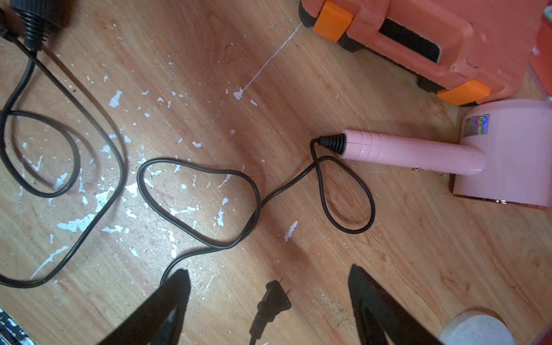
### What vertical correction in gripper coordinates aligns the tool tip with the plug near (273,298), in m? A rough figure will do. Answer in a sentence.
The up/down move of the end effector in its own frame that lines it up with the plug near (273,298) is 0.15 m down.

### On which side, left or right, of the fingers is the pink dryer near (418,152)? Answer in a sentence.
Relative to my fingers, the pink dryer near (418,152) is on my right.

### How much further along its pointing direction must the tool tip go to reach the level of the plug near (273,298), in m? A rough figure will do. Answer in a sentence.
Counting only the direction the gripper points, the plug near (273,298) is ahead of the jaw tips by 0.08 m.

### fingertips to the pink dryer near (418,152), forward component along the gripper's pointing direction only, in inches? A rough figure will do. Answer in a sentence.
The pink dryer near (418,152) lies ahead of the gripper tips, along the gripper axis, by 6 in.

